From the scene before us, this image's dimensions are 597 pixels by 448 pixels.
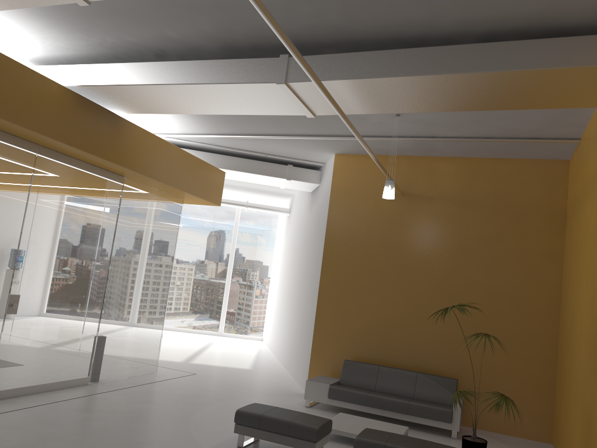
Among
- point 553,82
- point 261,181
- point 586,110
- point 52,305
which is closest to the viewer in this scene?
point 553,82

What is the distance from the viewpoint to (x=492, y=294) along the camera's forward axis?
8563mm

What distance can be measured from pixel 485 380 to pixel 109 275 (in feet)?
20.6

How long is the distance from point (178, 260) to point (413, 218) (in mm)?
10006

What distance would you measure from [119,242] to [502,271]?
630 cm

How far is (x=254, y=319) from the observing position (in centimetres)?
1733

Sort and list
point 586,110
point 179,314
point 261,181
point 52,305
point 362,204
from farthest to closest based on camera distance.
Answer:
point 179,314 > point 261,181 > point 362,204 > point 52,305 > point 586,110

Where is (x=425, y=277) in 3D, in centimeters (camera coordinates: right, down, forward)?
(221, 94, 897)

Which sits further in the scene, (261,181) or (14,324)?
(261,181)

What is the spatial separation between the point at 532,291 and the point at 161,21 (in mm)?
6789

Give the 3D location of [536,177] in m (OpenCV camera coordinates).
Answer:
(3.97, -0.77, 8.61)

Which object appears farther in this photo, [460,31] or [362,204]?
[362,204]

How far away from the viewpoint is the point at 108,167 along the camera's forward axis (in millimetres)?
7756

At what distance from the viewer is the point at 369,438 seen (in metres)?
5.39

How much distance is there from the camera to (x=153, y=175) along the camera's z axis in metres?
8.26

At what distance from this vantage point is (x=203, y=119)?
882 cm

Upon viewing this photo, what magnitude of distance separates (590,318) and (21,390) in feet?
23.1

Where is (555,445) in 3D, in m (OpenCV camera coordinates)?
(3.77, 3.25, 7.59)

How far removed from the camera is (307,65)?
4.52 m

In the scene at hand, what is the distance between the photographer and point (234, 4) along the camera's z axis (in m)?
5.04

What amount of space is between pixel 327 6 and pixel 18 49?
445cm

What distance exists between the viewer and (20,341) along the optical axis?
22.2ft

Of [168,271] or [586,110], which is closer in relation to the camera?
[586,110]
